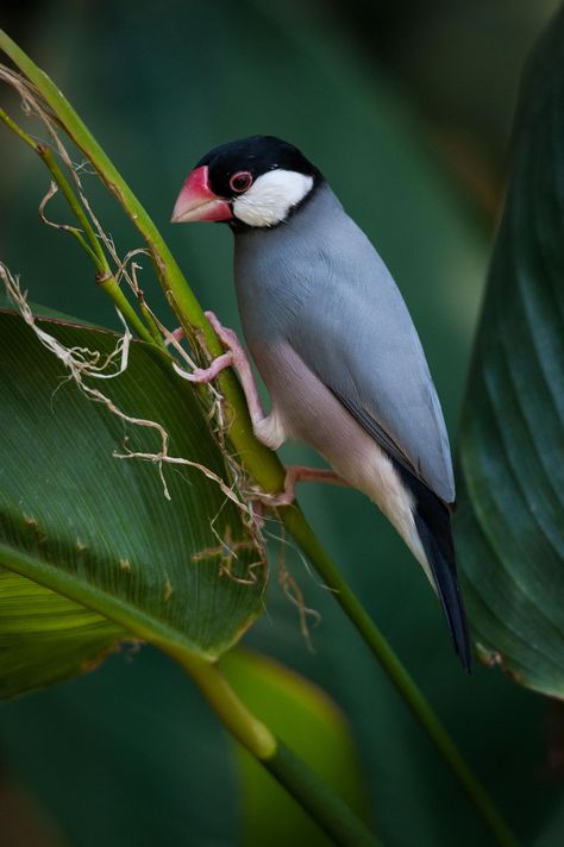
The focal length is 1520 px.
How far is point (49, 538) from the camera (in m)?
0.339
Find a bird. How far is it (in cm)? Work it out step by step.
Position in the image: (329, 349)
Endpoints: (229, 144), (467, 667)
Span in the image = sqrt((467 - 229)^2 + (667 - 144)^2) = 575 px
Actual span ≈ 14.0 cm
Distance = focal length * actual span / span in the image = 1520 * 14.0 / 575 = 37.0 cm
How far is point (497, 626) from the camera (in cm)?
38.9
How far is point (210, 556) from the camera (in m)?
0.349
